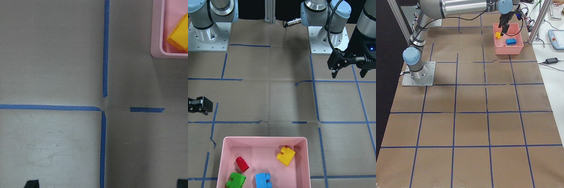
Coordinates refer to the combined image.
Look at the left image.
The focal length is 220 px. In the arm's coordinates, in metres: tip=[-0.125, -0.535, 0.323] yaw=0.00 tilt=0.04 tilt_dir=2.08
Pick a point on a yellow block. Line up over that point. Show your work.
Yellow block: pixel (186, 31)
Going straight down, the gripper lands at: (100, 117)
Error right in the picture: about 0.168 m
Error up in the picture: about 0.172 m
Picture right, in the arm's axes = (cos(yaw), sin(yaw)) = (cos(0.00), sin(0.00)) = (1.000, 0.000)
Picture up, in the arm's axes = (-sin(yaw), cos(yaw)) = (0.000, 1.000)
Move = error right * picture right + error up * picture up = 0.168 * (1.000, 0.000) + 0.172 * (0.000, 1.000) = (0.168, 0.172) m
New position = tip + move = (-0.125, -0.535) + (0.168, 0.172) = (0.043, -0.363) m
Distance to move = sqrt(0.168^2 + 0.172^2) = 0.240 m
Lined up already (within 0.02 m)? 0.240 >= 0.02, so no
